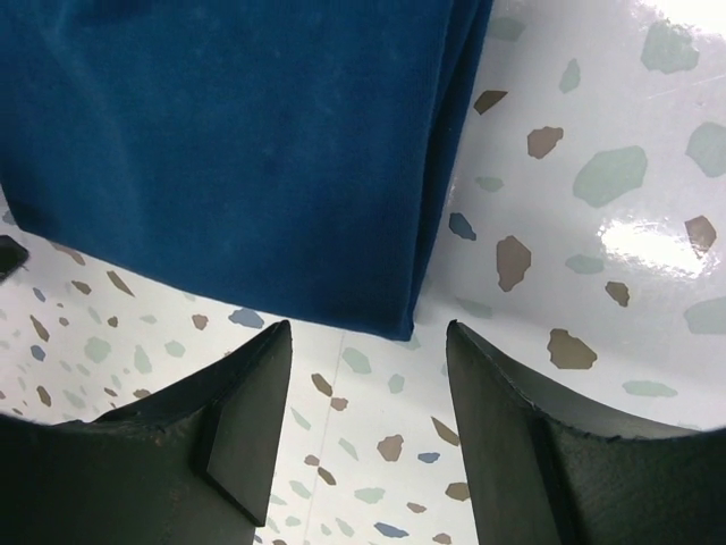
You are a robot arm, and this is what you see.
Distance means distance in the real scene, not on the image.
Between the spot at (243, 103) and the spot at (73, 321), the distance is 8 inches.
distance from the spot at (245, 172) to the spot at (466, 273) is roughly 3 inches
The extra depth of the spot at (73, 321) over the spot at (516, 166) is 5 inches.
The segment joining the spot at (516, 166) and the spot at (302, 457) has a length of 7 inches.
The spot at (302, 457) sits 10 inches from the camera.
